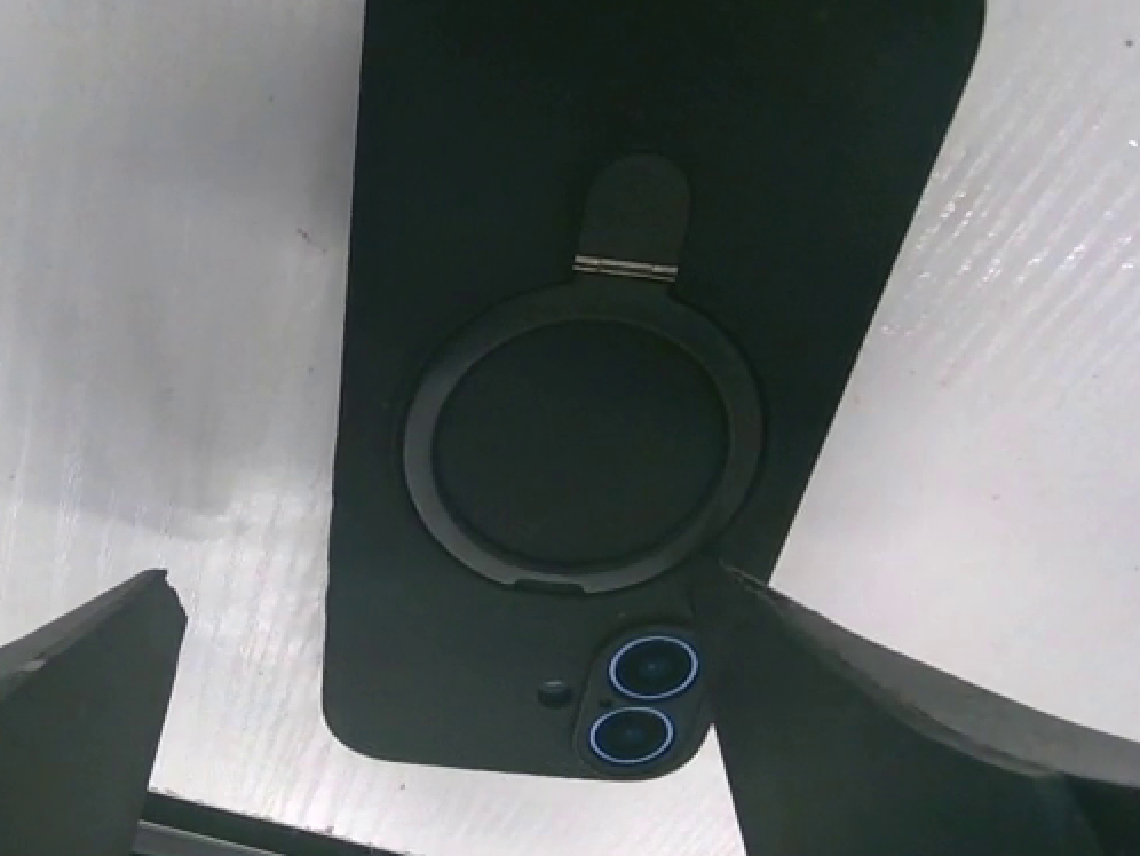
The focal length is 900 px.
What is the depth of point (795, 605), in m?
0.121
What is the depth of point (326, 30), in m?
0.118
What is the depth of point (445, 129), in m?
0.115
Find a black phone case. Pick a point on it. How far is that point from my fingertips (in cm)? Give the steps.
Where the fingertips would meet: pixel (436, 587), depth ≈ 14.9 cm
Black phone case: pixel (648, 143), depth ≈ 11.6 cm
Forward = object depth − fingertip depth = 11.6 − 14.9 = -3.3 cm
Right of the fingertips ≈ 2.8 cm
Down from the fingertips ≈ -6.2 cm
Distance = √(forward² + right² + down²) = √((-3.3)² + 2.8² + (-6.2)²) = 7.6 cm
